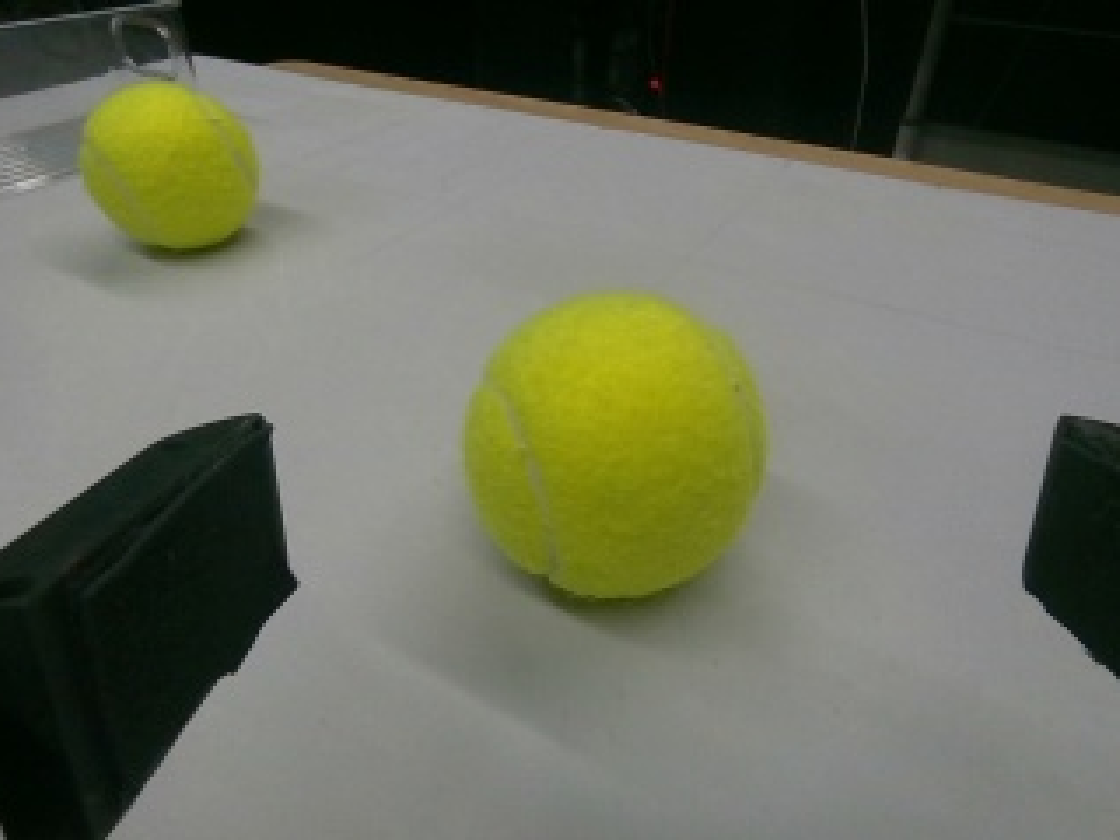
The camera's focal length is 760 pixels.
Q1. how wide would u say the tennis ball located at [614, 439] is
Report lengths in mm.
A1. roughly 60 mm

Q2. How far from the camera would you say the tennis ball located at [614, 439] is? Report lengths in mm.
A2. roughly 137 mm

